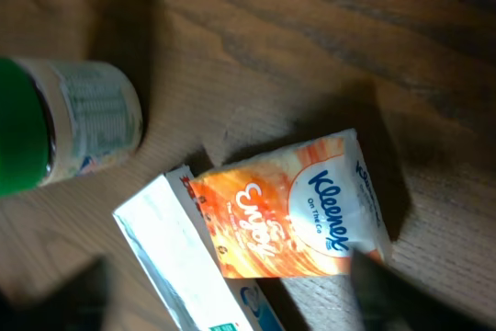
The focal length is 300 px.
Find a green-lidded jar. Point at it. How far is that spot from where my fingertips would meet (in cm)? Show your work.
Where the fingertips would meet: pixel (219, 273), depth ≈ 9.5 cm
Green-lidded jar: pixel (12, 119), depth ≈ 12.7 cm
Forward = object depth - fingertip depth = 12.7 - 9.5 = 3.2 cm
Right of the fingertips ≈ -9.0 cm
Down from the fingertips ≈ -5.4 cm
Distance = sqrt(forward^2 + right^2 + down^2) = sqrt(3.2^2 + (-9.0)^2 + (-5.4)^2) = 11.0 cm
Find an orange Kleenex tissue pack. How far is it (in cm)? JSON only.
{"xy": [298, 216], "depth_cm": 11.0}
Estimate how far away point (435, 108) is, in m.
0.105
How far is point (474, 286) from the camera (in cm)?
11.1
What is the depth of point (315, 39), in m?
0.122
